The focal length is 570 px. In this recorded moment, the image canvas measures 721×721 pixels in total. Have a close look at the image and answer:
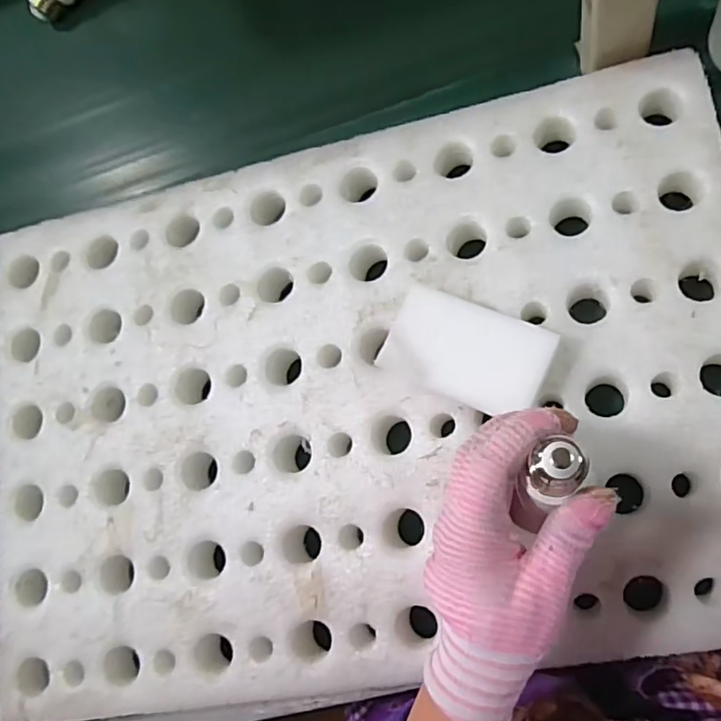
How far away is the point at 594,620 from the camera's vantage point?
30.1 centimetres

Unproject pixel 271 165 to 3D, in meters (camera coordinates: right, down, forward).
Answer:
(-0.059, -0.140, 0.455)

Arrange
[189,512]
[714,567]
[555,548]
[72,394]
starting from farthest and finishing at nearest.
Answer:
[72,394] → [189,512] → [714,567] → [555,548]

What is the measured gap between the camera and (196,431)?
423 millimetres

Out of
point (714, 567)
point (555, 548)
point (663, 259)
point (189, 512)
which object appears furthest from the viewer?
point (189, 512)

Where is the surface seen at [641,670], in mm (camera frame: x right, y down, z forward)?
(170, 189, 301)

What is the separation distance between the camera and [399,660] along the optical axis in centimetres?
33.6

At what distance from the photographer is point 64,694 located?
410 millimetres

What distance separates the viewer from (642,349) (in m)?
0.33

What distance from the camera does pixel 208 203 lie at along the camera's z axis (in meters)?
0.47

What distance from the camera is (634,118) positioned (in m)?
0.36

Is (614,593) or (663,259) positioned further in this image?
(663,259)

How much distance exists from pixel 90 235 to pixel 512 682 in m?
0.45

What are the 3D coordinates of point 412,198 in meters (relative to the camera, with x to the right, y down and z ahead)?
(0.040, -0.110, 0.408)

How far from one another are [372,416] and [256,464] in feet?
0.29

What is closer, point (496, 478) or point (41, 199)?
point (496, 478)

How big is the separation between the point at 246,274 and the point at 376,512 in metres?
0.20

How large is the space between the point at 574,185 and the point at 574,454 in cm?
21.9

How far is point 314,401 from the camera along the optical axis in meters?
0.40

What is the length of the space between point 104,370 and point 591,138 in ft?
1.26

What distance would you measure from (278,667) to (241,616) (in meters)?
0.04

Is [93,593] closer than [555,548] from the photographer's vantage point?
No

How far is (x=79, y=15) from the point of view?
0.63 meters
